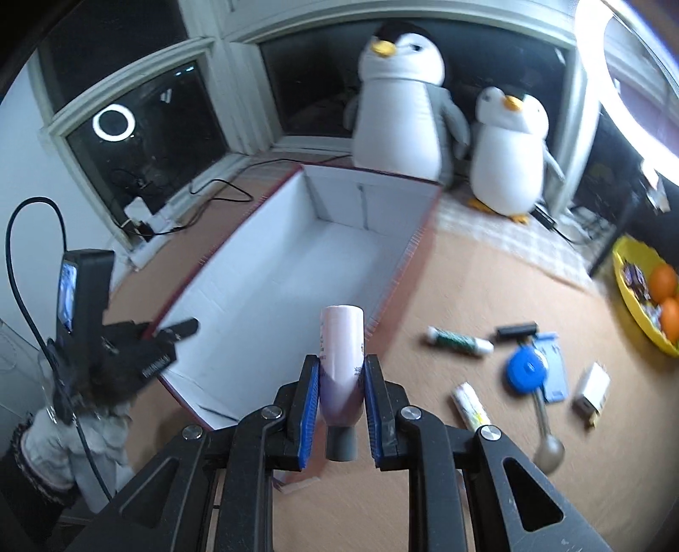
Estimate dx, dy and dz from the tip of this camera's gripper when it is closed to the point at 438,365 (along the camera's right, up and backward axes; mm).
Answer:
(98, -35, -118)

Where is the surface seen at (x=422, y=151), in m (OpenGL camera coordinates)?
(0.122, 0.214, -0.337)

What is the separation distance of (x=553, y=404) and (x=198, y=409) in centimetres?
34.1

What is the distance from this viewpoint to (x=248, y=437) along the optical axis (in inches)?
2.57

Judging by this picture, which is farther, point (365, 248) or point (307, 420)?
point (365, 248)

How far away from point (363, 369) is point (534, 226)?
1.354ft

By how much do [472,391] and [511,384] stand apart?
0.047 meters

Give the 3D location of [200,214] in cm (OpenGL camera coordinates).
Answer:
(-29.7, 17.1, -48.1)

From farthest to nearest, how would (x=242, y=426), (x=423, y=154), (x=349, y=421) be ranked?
(x=423, y=154), (x=349, y=421), (x=242, y=426)

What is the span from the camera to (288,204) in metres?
0.327

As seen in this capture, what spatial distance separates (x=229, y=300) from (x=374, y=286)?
17.1cm

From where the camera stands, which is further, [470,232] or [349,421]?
[470,232]

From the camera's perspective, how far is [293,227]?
1.164 feet

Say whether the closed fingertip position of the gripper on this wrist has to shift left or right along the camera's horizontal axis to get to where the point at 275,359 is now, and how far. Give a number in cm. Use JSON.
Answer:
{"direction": "left", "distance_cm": 7.2}

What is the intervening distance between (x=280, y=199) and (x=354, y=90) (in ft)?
2.733

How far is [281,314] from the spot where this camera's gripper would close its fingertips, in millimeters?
192

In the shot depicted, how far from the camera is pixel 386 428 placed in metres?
0.073

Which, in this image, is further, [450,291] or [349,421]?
[450,291]

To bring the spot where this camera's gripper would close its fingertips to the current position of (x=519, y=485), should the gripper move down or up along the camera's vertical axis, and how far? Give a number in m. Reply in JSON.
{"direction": "down", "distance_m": 0.017}

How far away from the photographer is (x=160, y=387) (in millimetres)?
270

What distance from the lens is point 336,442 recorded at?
10.2cm

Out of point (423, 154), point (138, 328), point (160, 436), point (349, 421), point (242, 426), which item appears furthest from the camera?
point (423, 154)

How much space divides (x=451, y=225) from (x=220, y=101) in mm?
613

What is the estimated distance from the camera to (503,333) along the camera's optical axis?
23.9cm

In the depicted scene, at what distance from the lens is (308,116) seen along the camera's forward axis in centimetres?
57.2

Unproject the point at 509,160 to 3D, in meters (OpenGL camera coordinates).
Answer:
(0.237, 0.189, -0.276)

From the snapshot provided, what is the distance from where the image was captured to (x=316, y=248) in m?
0.361
